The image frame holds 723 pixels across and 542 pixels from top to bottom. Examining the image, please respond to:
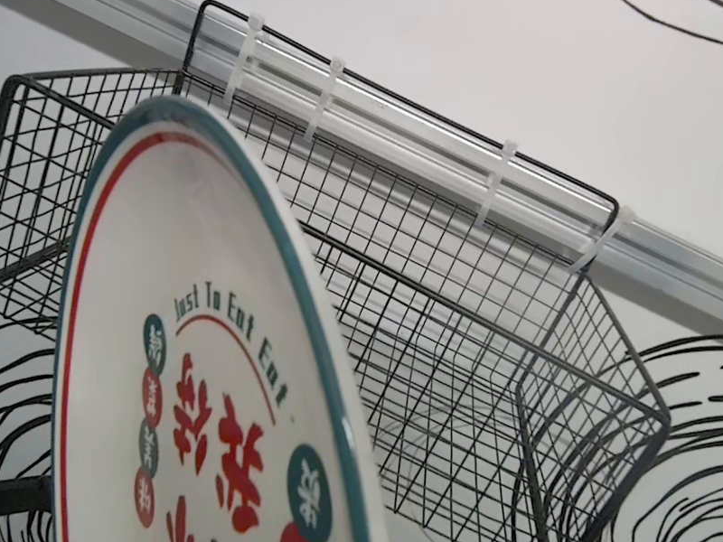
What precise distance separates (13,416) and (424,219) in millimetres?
365

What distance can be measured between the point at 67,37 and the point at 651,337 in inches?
16.80

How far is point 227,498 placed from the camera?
14.3 centimetres

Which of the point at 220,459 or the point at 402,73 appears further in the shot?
the point at 402,73

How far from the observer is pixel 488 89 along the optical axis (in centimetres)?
36.3

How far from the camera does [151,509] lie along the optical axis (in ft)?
0.580

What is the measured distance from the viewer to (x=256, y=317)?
12.8 centimetres

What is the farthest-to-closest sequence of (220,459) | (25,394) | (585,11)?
(25,394)
(585,11)
(220,459)

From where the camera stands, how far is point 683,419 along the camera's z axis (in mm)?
414

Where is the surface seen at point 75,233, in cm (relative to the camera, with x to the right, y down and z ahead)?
(-8.4, -1.0, 18.2)

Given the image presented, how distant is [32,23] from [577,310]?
15.58 inches

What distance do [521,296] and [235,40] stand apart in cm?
22.1

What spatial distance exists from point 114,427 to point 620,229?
280mm

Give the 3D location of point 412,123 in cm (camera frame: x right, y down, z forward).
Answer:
(3.0, -7.9, 34.5)

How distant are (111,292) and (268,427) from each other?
0.078 meters

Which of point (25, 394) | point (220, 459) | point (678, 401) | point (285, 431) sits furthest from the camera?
point (25, 394)

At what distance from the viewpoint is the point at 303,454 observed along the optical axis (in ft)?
0.382

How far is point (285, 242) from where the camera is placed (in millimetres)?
89

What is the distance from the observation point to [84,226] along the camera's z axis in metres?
0.179

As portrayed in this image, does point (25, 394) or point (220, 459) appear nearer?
point (220, 459)

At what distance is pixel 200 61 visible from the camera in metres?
0.349

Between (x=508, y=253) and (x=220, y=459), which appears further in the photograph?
(x=508, y=253)

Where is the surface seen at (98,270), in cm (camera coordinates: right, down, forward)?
(-7.6, 0.0, 17.9)
